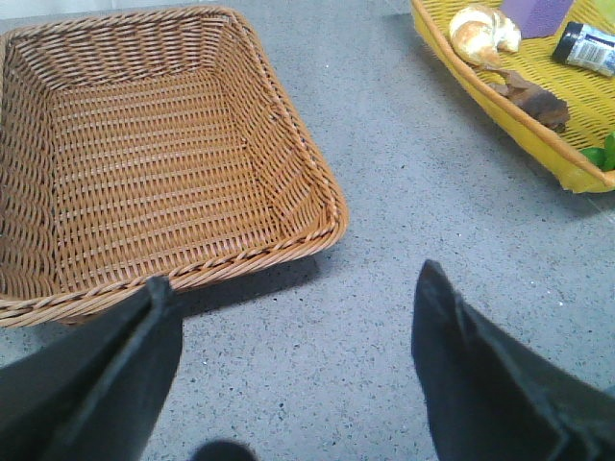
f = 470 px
Is the spot at pixel (343, 238) farther from the camera than the spot at pixel (245, 35)? True or false?
false
What distance is the spot at pixel (30, 81) from the camera at, in meters? Tell me briefly.
The depth of the spot at pixel (30, 81) is 0.454 m.
What's the depth of the spot at pixel (476, 423) in this frame, in meters? Use a full sentence.
The scene depth at the spot at pixel (476, 423) is 0.083 m.
How far is the spot at pixel (316, 228) from me, looking through this camera, in meters? Use a full sentence.
The range from the camera to the spot at pixel (316, 228) is 0.342 m.
Determine the distance from the spot at pixel (245, 35) to the spot at pixel (30, 81). I need it in meters. Use a full sentence.
The direct distance between the spot at pixel (245, 35) and the spot at pixel (30, 81) works out to 0.210 m.
Work out how much farther the spot at pixel (346, 37) lies from the camera than the spot at pixel (101, 68) does. I need it in meters. Use a full sentence.
The spot at pixel (346, 37) is more remote from the camera than the spot at pixel (101, 68) by 0.134 m.
Between the spot at pixel (101, 68) and the spot at pixel (316, 228), how far is it, in meters? Reply in plain English.
Straight-line distance, the spot at pixel (316, 228) to the spot at pixel (101, 68): 0.309 m.
